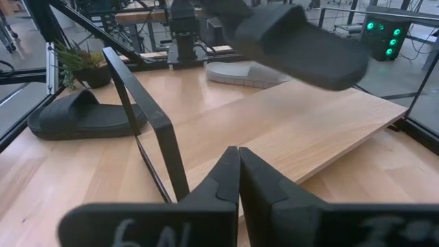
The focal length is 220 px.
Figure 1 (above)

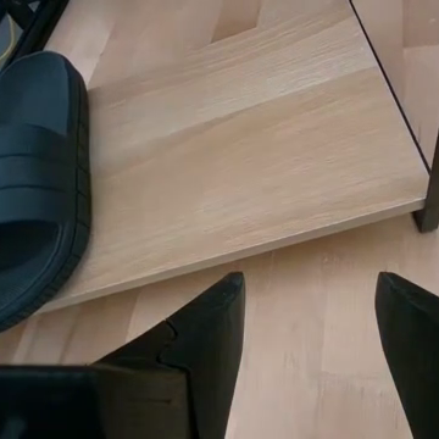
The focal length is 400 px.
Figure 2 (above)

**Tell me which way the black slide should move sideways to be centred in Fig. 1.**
right

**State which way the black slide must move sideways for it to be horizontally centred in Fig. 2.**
right

